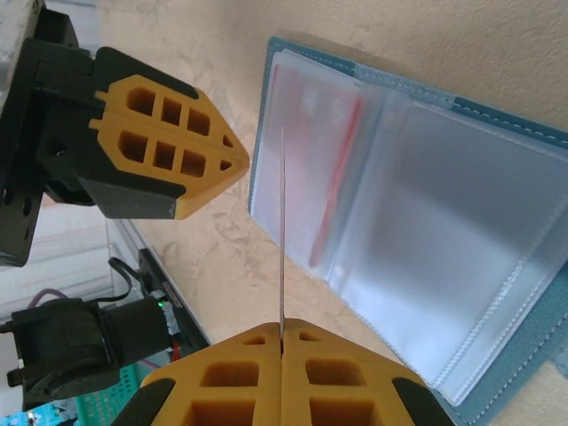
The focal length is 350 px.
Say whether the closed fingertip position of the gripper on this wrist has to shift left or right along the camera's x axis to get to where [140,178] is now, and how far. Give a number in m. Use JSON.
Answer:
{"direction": "left", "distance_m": 0.051}

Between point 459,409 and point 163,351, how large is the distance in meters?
0.363

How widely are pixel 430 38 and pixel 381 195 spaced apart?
2.24 inches

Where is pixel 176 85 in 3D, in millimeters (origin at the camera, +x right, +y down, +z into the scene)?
(-43, -51, 141)

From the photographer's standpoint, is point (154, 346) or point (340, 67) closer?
point (340, 67)

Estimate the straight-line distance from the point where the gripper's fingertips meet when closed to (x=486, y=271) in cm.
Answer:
6.8

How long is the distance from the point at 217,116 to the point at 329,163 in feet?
0.172

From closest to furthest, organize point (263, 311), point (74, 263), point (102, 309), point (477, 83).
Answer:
1. point (477, 83)
2. point (263, 311)
3. point (102, 309)
4. point (74, 263)

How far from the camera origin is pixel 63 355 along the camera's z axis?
30.4cm

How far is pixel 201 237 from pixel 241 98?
13.7cm

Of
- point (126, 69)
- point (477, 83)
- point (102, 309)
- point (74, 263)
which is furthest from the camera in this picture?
point (74, 263)

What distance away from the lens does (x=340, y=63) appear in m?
0.144

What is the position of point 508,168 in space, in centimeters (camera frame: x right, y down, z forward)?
(6.8, -1.3, 10.3)

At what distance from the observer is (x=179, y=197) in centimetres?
13.3

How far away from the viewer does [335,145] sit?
0.149 metres

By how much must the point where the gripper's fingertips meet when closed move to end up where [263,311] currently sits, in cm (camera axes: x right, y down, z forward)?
(-1.4, 3.6, 14.9)

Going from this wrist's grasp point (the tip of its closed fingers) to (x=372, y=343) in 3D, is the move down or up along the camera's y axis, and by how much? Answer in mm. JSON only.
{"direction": "down", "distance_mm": 29}

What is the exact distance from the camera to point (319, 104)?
0.154 metres

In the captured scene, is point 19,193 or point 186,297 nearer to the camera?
point 19,193

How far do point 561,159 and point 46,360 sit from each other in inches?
14.69

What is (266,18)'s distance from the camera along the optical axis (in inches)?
7.05

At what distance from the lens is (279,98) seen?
17.9 centimetres

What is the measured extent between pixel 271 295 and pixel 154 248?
248 millimetres

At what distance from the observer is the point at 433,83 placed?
4.66 inches

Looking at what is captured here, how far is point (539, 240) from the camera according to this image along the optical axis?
0.099m

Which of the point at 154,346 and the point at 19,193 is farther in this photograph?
the point at 154,346

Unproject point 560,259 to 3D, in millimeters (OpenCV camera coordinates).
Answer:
(76, 13, 95)
